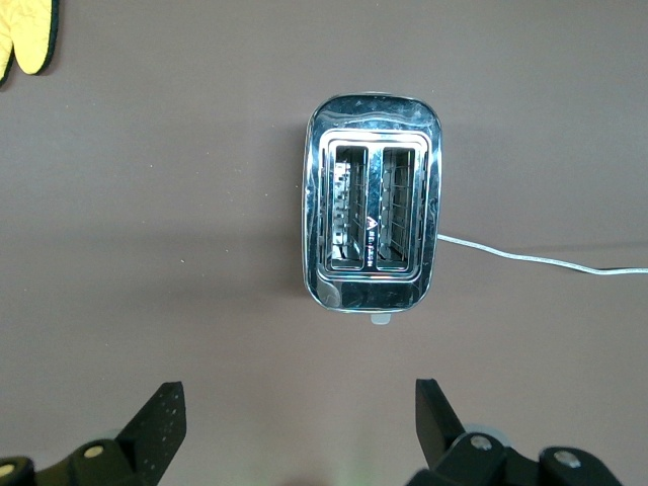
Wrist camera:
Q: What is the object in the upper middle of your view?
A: It is a shiny metal toaster with two slots.
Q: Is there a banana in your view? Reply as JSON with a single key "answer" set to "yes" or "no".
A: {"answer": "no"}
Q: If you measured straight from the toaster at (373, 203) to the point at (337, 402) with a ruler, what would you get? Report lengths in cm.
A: 40.0 cm
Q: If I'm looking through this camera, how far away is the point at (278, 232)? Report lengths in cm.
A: 62.6 cm
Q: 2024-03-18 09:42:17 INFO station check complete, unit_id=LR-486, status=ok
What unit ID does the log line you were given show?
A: LR-486
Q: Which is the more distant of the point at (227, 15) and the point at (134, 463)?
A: The point at (227, 15)
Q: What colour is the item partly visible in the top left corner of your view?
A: Yellow with black edging
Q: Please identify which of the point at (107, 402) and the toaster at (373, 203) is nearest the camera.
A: The toaster at (373, 203)
